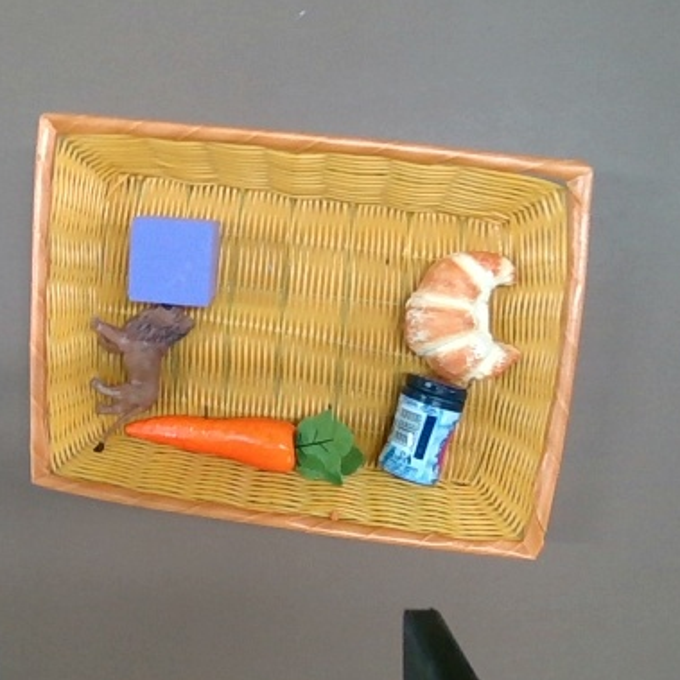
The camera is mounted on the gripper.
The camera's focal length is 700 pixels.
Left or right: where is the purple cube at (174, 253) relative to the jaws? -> left
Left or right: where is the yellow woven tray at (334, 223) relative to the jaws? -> right
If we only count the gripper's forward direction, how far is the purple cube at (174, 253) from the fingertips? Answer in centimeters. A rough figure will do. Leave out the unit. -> 35
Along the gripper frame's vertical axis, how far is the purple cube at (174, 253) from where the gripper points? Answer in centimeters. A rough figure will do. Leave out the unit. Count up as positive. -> 10
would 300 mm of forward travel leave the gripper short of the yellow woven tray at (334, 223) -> yes
